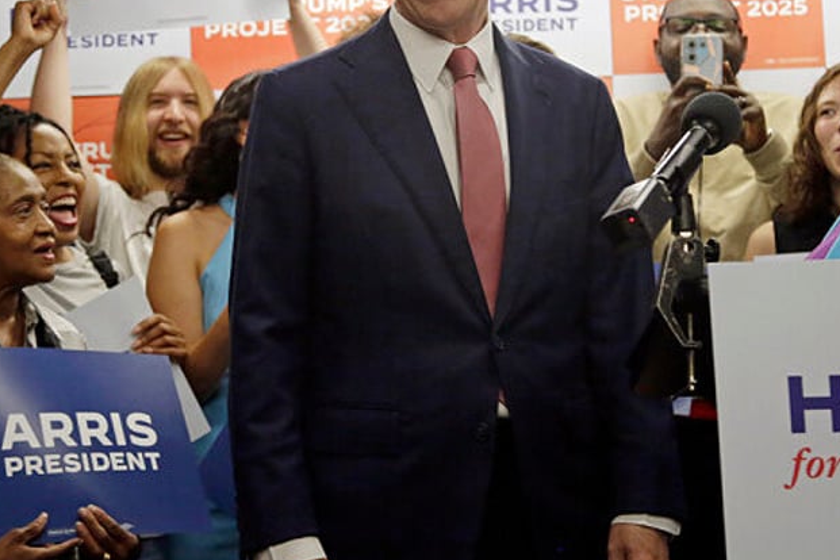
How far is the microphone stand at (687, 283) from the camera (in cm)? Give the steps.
Opposite edges: (687, 191), (680, 397)
Physical span ≈ 31.4 cm
Span in pixels = √((687 - 680)² + (397 - 191)²) = 206 px
Focal length ≈ 1360 px
Distance from the camera = focal length · physical span / span in pixels = 1360 · 31.4 / 206 = 207.3 cm
